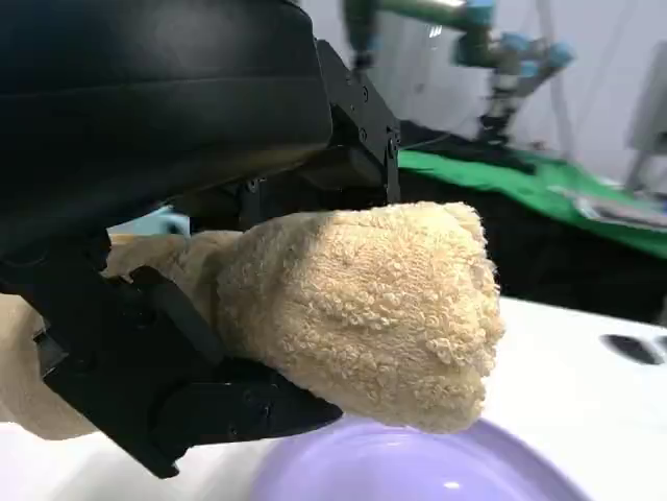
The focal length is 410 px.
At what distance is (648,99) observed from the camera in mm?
1326

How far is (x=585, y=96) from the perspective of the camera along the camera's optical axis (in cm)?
157.2

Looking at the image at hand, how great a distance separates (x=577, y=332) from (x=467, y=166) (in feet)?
1.720

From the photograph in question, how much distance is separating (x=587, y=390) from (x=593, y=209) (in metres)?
0.520

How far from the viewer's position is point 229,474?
0.237 metres

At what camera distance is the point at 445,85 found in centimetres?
161.0

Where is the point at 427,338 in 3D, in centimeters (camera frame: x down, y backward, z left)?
(1.8, -8.5, -1.8)

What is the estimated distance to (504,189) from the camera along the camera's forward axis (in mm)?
764

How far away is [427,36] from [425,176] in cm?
105.1

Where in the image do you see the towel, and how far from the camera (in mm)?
(365,314), 87 mm

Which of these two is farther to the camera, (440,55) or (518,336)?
(440,55)

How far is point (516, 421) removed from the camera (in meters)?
0.328

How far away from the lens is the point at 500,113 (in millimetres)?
1172

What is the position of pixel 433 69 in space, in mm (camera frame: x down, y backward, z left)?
(-715, -1593, -366)

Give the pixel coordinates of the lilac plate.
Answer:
(417, 463)

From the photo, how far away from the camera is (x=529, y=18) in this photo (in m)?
1.486

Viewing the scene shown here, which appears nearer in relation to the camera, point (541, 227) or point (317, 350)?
point (317, 350)

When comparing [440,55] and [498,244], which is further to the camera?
[440,55]

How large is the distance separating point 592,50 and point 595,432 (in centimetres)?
165.1
